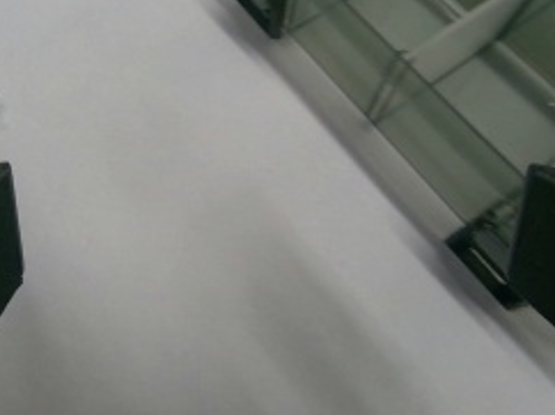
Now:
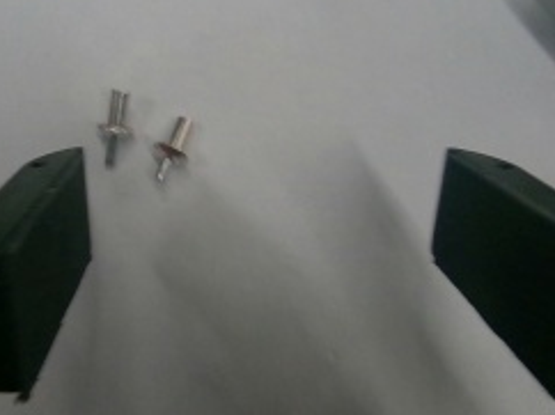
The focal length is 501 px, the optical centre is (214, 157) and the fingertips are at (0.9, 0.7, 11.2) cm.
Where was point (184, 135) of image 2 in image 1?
out of view
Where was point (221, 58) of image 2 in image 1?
[21, 62]
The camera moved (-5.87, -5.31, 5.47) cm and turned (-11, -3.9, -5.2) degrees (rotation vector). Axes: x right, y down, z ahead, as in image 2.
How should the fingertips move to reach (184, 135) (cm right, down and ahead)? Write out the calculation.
Same point in image 1: out of view, so can't triangulate
Estimated depth: about 12.5 cm
Right of the camera = (x - centre x) * depth / focal length = (184 - 214) * 12.5 / 501 = -0.7 cm
Down from the camera = (y - centre y) * depth / focal length = (135 - 157) * 12.5 / 501 = -0.5 cm
From the fingertips = (right, down, depth) - fingertips = (-0.7, -0.5, 12.5) - (0.9, 0.7, 11.2) = (-1.6, -1.2, 1.3) cm
Between the fingers? no
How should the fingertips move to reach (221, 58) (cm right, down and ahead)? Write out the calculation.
Same point in image 1: (21, 62)
Lens distortion: small
Without the rotation = (21, 62) rotated by (11, 3.9, 5.2) degrees = (63, -56)
Shift in x = 63 - 221 = -158 px
Pixels from centre = 63 - 214 = -151 px
Depth = (focal length * move right - pixels from centre * move ahead) / shift = (501 * (-5.87) - (-151) * 5.47) / (-158) = (-2940.87 - (-825.97)) / (-158) = -2114.9 / (-158) = 13.4 cm
Right of the camera = (x - centre x) * depth / focal length = (221 - 214) * 13.4 / 501 = 0.2 cm
Down from the camera = (y - centre y) * depth / focal length = (58 - 157) * 13.4 / 501 = -2.6 cm
From the fingertips = (right, down, depth) - fingertips = (0.2, -2.6, 13.4) - (0.9, 0.7, 11.2) = (-0.7, -3.3, 2.2) cm
Between the fingers? no
